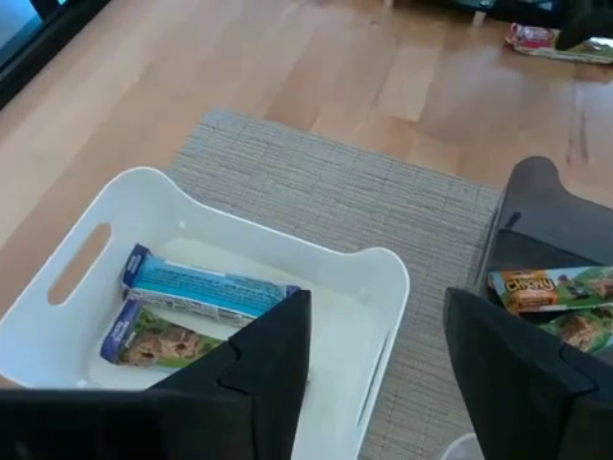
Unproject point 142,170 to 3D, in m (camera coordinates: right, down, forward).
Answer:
(-0.104, -0.038, 0.268)

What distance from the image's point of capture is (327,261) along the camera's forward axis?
0.274m

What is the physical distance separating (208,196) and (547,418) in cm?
32.8

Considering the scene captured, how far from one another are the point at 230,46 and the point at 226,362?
45.1 centimetres

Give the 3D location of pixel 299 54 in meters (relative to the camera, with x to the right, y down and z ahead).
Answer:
(-0.007, -0.189, 0.446)

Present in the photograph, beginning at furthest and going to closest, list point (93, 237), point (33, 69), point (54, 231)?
1. point (33, 69)
2. point (54, 231)
3. point (93, 237)

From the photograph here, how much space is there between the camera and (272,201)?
1.164 feet

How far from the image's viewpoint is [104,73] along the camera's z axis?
1.428 feet

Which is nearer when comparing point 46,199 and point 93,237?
point 93,237

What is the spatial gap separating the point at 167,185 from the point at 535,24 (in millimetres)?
438

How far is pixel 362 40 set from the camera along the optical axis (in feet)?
1.496

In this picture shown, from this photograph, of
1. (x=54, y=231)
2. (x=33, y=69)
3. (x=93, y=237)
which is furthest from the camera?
(x=33, y=69)

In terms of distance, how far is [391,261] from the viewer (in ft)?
0.778

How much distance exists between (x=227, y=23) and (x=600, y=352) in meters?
0.478

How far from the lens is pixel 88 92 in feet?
1.384

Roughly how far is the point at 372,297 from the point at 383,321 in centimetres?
2.2

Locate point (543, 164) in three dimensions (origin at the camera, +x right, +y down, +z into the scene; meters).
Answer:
(0.158, -0.044, 0.266)

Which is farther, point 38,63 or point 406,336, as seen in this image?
point 38,63

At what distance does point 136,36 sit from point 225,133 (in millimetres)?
180

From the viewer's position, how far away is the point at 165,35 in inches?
18.30

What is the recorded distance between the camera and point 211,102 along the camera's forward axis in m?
0.412

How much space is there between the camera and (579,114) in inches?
15.65

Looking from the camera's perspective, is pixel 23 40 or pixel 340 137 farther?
pixel 23 40
